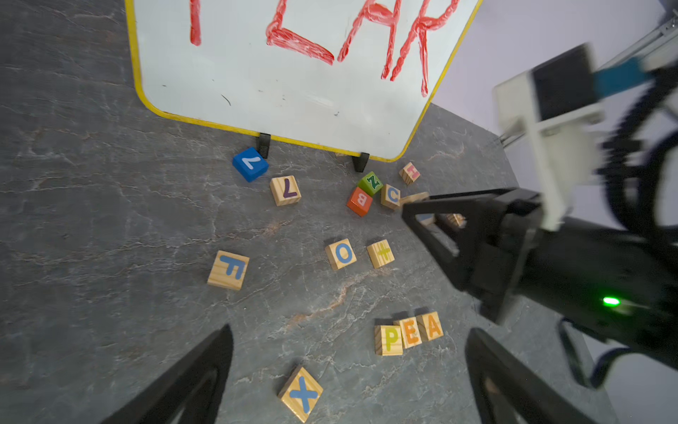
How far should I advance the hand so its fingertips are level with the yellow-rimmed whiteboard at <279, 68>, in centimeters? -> Around 24.6 cm.
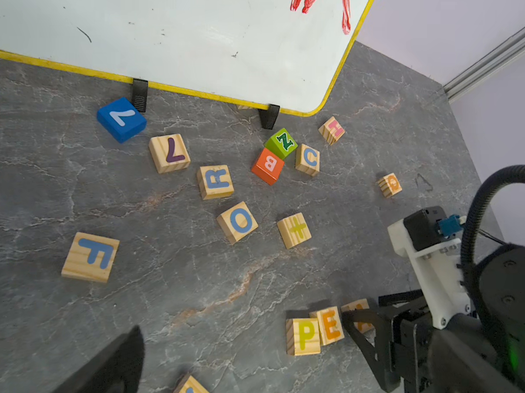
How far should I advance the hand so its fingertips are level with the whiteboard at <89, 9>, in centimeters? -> Around 21.7 cm.
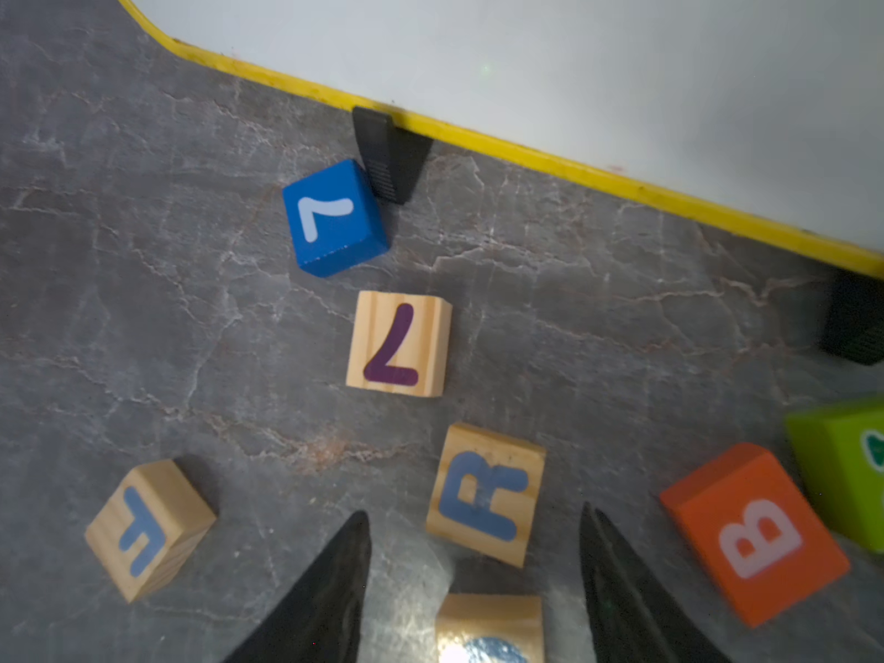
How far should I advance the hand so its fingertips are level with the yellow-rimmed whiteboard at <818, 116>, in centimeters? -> Around 2.7 cm.
